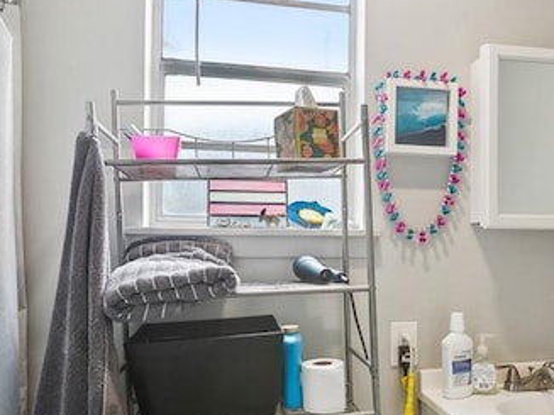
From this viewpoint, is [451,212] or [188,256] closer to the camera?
[188,256]

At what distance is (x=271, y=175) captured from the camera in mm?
1335

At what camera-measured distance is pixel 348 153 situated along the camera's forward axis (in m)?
1.47

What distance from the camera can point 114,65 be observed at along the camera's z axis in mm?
1365

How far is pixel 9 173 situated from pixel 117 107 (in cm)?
34

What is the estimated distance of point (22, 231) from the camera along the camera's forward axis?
1273 mm

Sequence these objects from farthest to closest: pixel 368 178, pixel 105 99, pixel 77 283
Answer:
pixel 105 99 → pixel 368 178 → pixel 77 283

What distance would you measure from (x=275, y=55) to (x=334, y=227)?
1.85 feet

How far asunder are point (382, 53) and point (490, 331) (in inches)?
35.1

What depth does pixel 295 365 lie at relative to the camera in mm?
1117

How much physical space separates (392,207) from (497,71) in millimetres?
486

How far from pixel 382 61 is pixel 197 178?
2.11 ft

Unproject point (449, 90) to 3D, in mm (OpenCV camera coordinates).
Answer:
(505, -333, 1432)

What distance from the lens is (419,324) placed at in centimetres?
138

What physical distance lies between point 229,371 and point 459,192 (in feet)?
2.87

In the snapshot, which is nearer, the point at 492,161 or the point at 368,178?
the point at 368,178

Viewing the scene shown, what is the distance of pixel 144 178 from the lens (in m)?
1.27

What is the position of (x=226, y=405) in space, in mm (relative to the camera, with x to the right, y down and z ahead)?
(-108, 428, 1008)

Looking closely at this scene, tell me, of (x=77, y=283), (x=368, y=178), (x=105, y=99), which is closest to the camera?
(x=77, y=283)

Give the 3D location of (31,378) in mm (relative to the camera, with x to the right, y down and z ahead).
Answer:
(-637, 449, 1251)

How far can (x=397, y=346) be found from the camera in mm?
1353

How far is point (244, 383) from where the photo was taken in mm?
1013

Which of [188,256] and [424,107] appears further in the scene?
[424,107]
